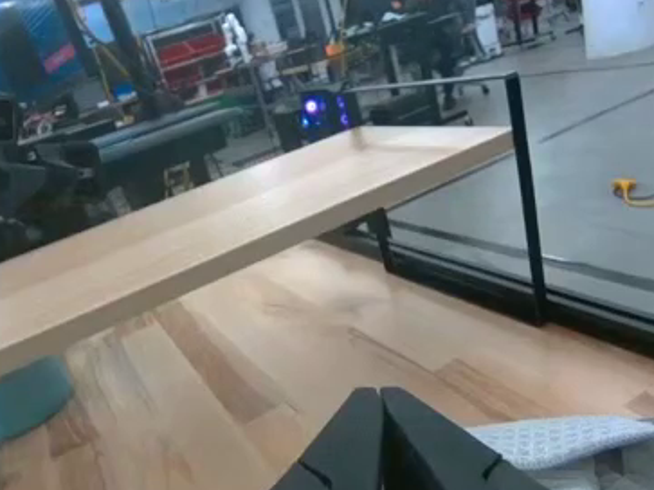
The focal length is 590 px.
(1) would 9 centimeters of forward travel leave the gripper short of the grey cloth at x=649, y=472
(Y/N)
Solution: Y
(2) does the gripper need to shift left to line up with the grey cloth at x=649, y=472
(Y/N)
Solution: N
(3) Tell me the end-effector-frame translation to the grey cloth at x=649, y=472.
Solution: right: 13.3 centimeters, down: 10.1 centimeters, forward: 11.6 centimeters
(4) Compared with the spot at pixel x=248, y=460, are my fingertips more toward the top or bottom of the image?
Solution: top
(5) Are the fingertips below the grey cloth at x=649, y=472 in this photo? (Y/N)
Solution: N
